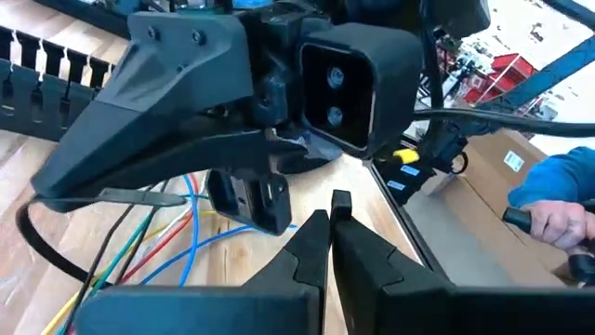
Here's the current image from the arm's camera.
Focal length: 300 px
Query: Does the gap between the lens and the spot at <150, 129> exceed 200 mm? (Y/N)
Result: N
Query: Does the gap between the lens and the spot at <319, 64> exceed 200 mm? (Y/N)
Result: N
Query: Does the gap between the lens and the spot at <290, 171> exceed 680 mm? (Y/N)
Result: N
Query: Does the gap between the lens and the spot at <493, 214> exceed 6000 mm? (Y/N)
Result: N
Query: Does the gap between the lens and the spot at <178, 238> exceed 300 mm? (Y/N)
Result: N
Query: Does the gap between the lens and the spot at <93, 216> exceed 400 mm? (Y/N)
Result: N
